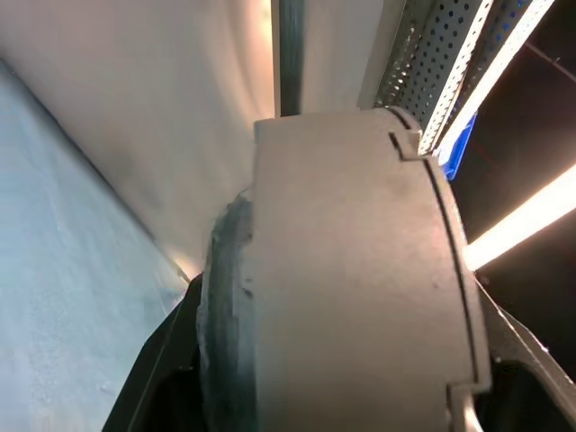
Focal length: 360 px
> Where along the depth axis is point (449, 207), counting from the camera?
2.5 inches
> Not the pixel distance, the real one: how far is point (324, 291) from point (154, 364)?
1.4 inches
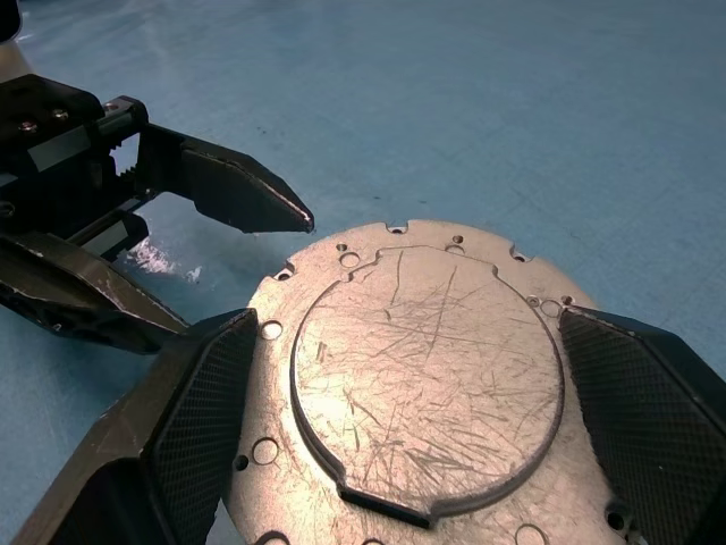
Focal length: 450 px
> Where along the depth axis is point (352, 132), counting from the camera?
9.8 inches
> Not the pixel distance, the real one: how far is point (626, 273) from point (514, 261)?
3.0 inches
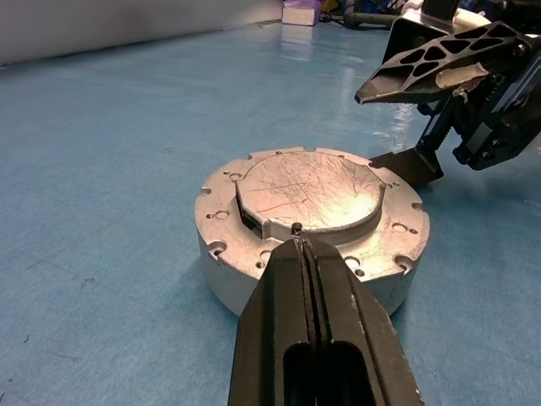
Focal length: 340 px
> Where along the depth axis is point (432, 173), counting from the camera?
8.3 inches
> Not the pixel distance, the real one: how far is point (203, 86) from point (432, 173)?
11.5 inches
